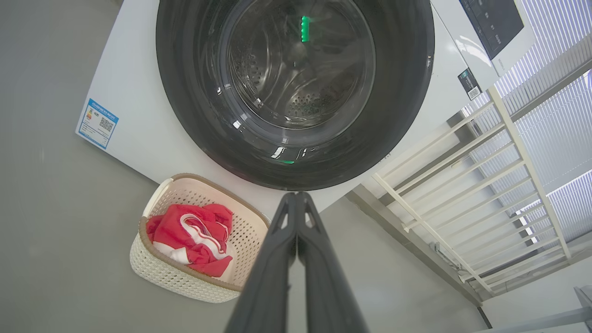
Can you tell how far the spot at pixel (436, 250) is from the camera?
Its depth is about 2.196 m.
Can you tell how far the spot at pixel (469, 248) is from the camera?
Its depth is about 2.205 m.
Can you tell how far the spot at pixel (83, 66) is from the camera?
Its depth is about 0.677 m.
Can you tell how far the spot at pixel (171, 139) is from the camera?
Its depth is about 0.520 m.
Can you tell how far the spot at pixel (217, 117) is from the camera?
Its depth is about 0.462 m.
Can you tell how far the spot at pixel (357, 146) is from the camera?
Its depth is about 0.478 m.
